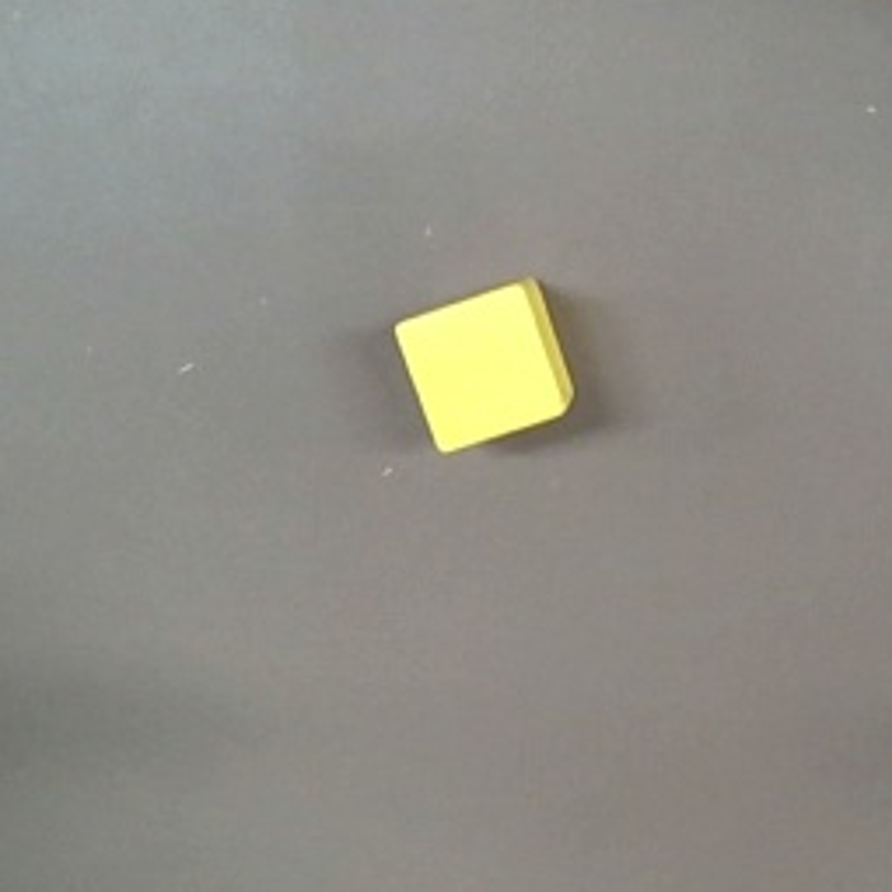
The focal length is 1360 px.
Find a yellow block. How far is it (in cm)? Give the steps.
Position in the image: (484, 362)
Edge pixels: (415, 392), (561, 343)
Size in the image = sqrt((561 - 415)**2 + (392 - 343)**2) = 154 px
Real size ~ 5.4 cm
Distance = focal length * real size / size in the image = 1360 * 5.4 / 154 = 47.7 cm
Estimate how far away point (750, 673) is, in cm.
54.8
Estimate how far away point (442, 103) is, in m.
0.504
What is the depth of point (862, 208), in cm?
50.4
